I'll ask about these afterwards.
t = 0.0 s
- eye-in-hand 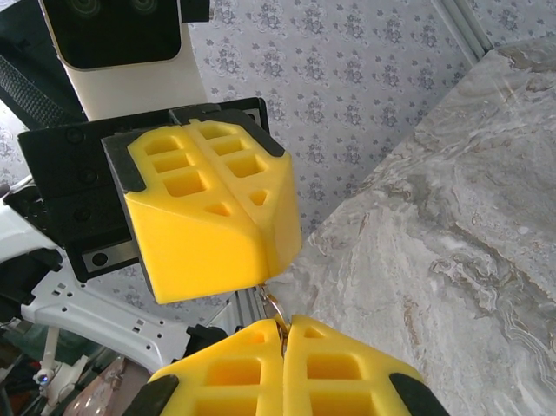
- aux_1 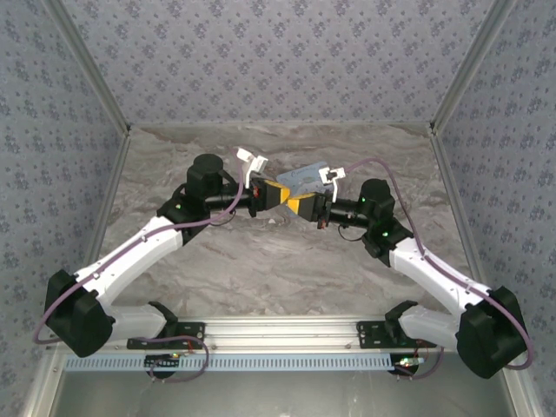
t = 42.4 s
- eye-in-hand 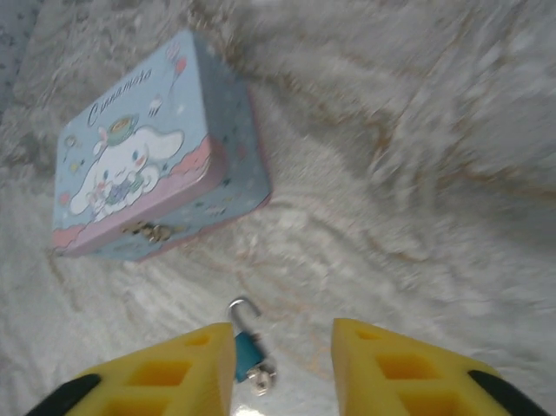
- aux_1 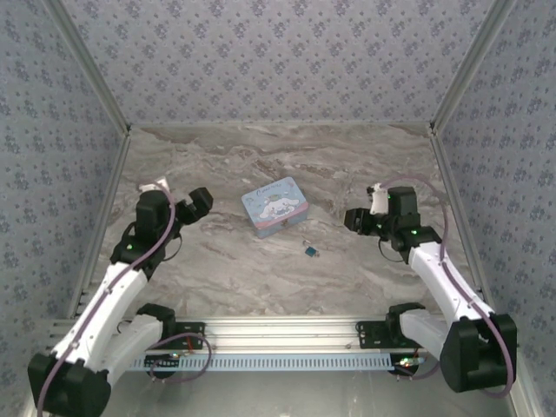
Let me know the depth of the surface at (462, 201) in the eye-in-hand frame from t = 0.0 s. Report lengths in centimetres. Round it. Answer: 47
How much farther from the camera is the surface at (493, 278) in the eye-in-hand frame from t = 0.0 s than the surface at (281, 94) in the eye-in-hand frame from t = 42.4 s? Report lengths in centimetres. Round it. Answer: 8
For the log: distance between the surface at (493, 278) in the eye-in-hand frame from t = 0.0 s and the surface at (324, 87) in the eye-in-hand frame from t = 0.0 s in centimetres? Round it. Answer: 49
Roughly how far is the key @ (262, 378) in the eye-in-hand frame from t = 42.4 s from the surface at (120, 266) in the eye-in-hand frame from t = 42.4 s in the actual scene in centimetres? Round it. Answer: 20
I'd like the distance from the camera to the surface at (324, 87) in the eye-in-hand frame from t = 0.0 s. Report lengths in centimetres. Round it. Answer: 70
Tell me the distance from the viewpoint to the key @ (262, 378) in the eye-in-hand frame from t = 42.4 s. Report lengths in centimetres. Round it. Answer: 23
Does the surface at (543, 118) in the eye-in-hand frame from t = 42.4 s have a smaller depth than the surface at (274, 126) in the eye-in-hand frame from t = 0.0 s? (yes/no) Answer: Yes
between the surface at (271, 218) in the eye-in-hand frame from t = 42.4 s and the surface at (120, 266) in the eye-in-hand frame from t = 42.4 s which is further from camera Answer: surface at (120, 266) in the eye-in-hand frame from t = 42.4 s
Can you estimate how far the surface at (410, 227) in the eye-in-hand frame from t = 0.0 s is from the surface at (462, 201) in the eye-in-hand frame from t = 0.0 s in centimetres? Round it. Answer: 8
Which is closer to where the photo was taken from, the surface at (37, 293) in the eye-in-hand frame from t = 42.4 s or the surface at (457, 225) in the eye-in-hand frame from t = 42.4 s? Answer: surface at (457, 225) in the eye-in-hand frame from t = 42.4 s
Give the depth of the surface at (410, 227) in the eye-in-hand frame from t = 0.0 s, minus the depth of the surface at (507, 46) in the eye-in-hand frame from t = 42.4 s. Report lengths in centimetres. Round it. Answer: 31
